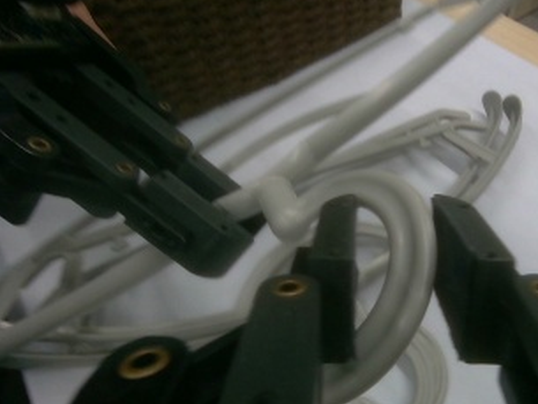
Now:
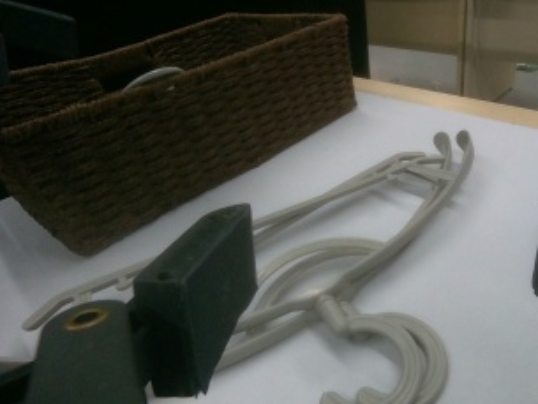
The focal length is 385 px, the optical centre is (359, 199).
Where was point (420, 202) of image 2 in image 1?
[453, 178]
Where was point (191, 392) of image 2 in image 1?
on the gripper
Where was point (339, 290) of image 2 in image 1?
hidden
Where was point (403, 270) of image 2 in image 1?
hidden
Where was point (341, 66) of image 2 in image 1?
out of view
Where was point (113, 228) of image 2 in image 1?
hidden
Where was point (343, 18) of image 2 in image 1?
out of view
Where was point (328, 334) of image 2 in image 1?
hidden
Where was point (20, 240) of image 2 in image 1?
hidden
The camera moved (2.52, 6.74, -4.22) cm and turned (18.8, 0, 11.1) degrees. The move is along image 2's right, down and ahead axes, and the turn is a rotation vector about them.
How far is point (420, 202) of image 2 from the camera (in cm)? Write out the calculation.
Match in image 1: (453, 178)
Lens distortion: small
Without the rotation = (453, 178) rotated by (-18.8, 0, -11.1) degrees = (462, 288)
Disparity in y = 288 - 202 = 86 px
Pixels from centre = 288 - 199 = 89 px
Depth = (focal length × move down - pixels from centre × move ahead) / disparity = (385 × 6.74 - 89 × (-4.22)) / 86 = (2594.9 - (-375.58)) / 86 = 2970.48 / 86 = 34.5 cm
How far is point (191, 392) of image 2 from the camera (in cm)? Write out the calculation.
Match in image 1: it moves with the camera, so can't triangulate
Depth by eye ≈ 6.9 cm
